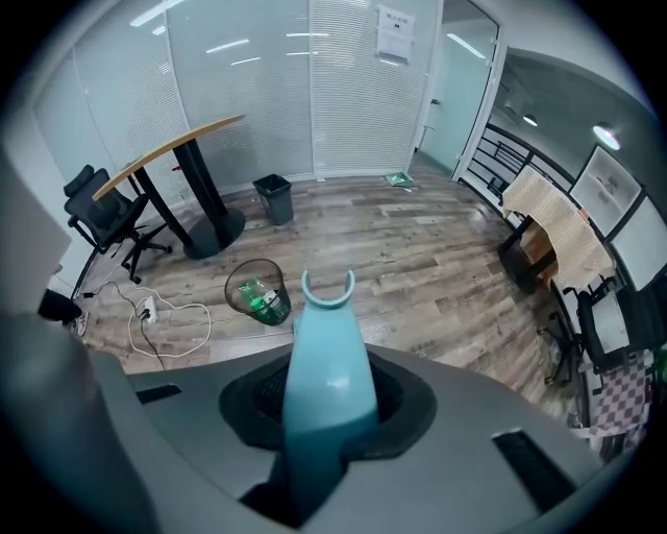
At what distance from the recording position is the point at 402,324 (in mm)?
718

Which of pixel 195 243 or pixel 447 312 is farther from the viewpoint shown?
pixel 195 243

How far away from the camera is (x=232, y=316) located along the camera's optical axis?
726 millimetres

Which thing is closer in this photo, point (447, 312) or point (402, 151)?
point (447, 312)

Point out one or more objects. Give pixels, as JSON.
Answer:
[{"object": "light teal plastic dustpan", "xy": [323, 323]}]

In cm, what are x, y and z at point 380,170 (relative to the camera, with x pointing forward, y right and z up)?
(155.8, 57.2, 106.5)

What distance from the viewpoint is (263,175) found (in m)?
1.384

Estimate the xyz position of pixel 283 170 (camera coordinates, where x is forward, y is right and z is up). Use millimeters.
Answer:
(1397, -458, 949)

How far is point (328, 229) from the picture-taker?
108.6 centimetres

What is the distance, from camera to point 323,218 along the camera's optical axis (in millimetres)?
1156

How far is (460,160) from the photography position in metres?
1.503

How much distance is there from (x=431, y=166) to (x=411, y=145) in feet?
3.086

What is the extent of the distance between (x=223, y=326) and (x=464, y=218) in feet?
6.920

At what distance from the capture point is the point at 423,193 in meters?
1.440

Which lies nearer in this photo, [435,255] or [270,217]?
[435,255]

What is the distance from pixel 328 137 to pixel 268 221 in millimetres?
964

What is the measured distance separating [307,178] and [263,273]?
121.4 cm

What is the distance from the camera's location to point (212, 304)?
0.757 metres
